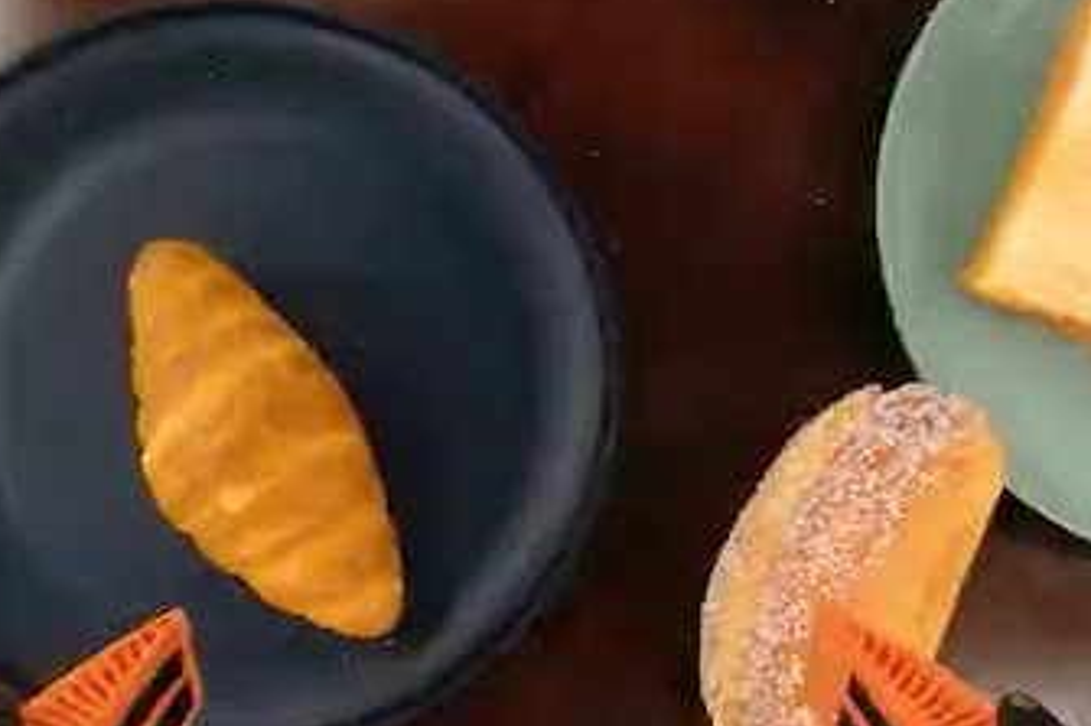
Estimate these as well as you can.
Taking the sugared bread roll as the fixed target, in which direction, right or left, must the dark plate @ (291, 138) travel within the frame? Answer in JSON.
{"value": "right"}

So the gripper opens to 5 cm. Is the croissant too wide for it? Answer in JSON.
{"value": true}

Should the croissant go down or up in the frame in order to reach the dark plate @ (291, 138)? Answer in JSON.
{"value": "up"}

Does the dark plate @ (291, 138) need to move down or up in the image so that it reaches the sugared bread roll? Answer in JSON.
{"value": "down"}

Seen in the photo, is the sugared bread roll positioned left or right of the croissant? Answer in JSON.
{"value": "right"}

